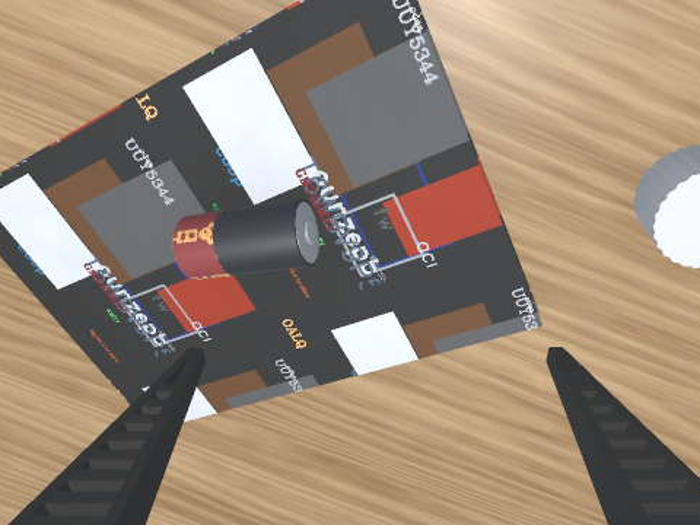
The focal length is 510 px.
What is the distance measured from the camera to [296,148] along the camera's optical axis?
191 millimetres

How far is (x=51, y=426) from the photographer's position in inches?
12.81

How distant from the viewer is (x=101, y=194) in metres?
0.22

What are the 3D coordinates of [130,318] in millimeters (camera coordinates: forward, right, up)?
(251, -107, -27)

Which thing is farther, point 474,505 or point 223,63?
point 474,505

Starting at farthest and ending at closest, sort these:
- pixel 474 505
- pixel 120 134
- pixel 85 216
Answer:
pixel 474 505, pixel 85 216, pixel 120 134

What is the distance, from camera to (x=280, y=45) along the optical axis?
0.17 metres

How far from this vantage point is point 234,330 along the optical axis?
0.24 meters

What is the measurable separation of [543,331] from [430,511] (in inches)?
5.69

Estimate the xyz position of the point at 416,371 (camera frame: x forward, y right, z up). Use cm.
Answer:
(24.7, 3.3, -5.3)

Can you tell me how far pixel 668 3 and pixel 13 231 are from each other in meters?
0.28

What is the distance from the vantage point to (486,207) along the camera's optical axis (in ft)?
0.62

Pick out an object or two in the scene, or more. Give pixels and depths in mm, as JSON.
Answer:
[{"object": "battery", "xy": [247, 239], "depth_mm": 186}, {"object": "book", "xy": [257, 139], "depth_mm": 192}]

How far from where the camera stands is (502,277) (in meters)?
0.20

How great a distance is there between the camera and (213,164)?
7.92 inches

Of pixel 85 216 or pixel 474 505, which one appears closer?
pixel 85 216

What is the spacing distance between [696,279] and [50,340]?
318mm

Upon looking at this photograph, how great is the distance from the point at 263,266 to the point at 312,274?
32 millimetres
